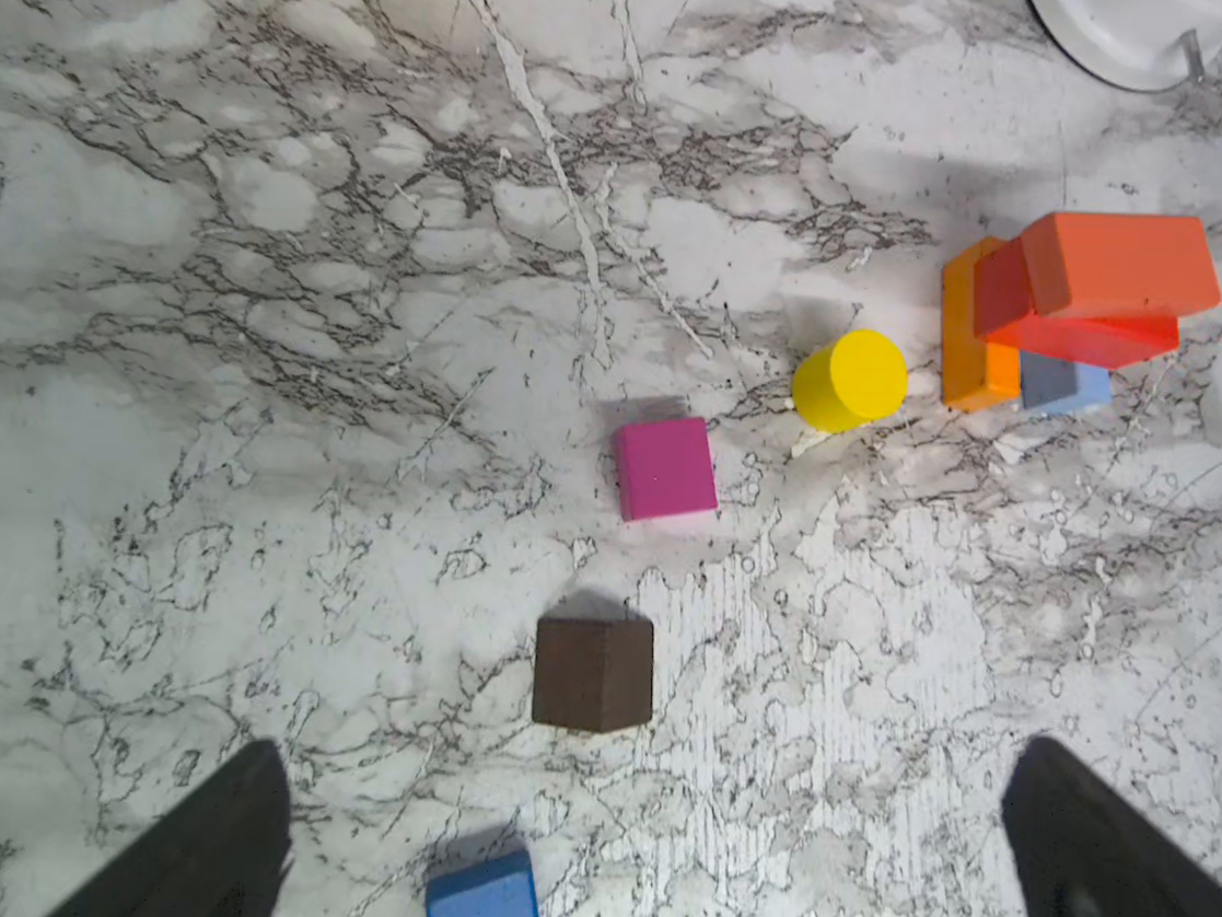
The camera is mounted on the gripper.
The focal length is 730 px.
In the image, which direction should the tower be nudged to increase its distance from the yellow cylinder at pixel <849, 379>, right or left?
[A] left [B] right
B
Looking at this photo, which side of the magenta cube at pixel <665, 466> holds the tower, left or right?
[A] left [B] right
B
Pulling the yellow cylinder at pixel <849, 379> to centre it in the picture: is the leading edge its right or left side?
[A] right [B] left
B
